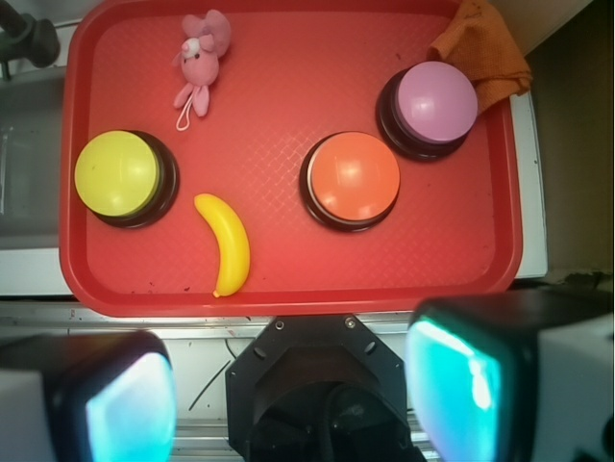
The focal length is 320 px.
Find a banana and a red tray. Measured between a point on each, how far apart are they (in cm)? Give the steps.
Banana: at (228, 243), depth ≈ 26.1 cm
Red tray: at (289, 279), depth ≈ 28.0 cm
Offset across the image ≈ 6.0 cm
Depth offset = 28.0 − 26.1 = 1.9 cm
Total distance = √(offset across the image² + depth offset²) = √(6.0² + 1.9²) = 6.3 cm
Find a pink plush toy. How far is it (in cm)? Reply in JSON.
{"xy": [200, 58], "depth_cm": 26.5}
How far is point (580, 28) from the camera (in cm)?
23.0
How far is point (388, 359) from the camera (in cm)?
25.9
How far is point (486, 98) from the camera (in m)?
0.26
